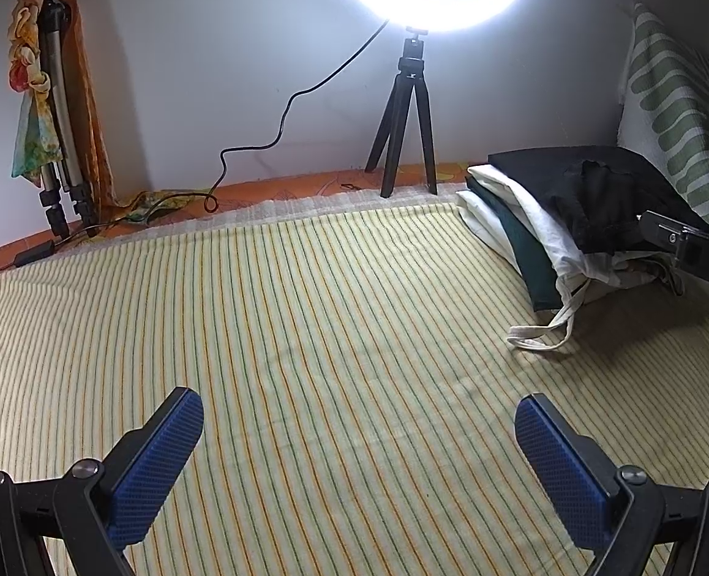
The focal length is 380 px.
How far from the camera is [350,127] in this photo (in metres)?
0.480

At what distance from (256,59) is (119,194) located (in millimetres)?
250

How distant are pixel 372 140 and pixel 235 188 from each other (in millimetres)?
202

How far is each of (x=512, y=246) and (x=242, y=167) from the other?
0.350 meters

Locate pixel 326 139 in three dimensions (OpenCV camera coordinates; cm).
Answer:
(-3.8, -20.0, 48.2)

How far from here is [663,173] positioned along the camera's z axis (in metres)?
0.512

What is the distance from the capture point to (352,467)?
22.0cm

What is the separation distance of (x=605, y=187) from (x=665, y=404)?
0.730 ft

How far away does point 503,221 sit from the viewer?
0.359 metres

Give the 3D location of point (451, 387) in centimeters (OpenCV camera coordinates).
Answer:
(7.2, 7.4, 26.7)

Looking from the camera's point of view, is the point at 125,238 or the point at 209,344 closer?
the point at 209,344

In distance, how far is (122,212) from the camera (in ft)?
1.340

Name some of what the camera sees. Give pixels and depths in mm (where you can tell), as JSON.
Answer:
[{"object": "small black tripod", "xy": [397, 124], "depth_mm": 426}, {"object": "colourful cloth", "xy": [45, 118]}, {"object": "striped bed sheet", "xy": [259, 347], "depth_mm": 286}]

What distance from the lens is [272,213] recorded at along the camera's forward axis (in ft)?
1.402

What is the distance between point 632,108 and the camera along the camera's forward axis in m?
0.520

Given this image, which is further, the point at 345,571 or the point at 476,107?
the point at 476,107

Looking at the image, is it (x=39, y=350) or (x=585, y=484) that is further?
(x=39, y=350)

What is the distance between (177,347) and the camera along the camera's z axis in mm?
278
